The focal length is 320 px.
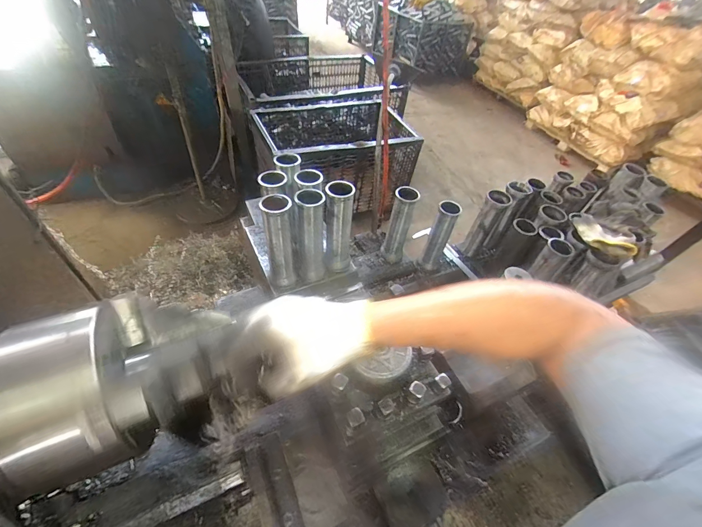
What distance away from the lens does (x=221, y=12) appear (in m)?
1.584

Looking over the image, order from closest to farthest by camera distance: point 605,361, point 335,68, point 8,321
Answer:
point 605,361 < point 8,321 < point 335,68

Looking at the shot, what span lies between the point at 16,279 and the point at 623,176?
1333mm

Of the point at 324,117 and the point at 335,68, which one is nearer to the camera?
the point at 324,117

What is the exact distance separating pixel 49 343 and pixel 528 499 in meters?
1.571

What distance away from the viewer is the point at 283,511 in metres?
0.464

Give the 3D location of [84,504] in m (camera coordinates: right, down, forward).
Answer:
(-0.384, 0.347, 0.466)

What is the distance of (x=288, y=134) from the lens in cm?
209.6

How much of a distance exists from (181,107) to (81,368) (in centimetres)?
174.8

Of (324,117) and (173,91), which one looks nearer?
(173,91)

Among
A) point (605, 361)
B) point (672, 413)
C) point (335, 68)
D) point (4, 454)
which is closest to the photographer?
point (672, 413)

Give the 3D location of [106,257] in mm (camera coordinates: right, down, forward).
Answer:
(-1415, -34, 1875)

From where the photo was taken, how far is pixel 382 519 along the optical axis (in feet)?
1.495

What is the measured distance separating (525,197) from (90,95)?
221.4cm

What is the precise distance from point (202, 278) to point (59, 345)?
0.929 metres

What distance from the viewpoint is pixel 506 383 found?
508 mm

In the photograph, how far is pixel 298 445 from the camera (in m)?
0.514

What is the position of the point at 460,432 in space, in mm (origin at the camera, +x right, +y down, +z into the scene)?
(184, 285, 544)

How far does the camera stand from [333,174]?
5.735 feet

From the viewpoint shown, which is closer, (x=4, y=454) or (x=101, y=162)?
(x=4, y=454)

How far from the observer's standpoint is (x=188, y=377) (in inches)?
16.47

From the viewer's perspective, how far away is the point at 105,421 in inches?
13.71

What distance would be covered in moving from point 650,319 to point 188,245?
1.869m
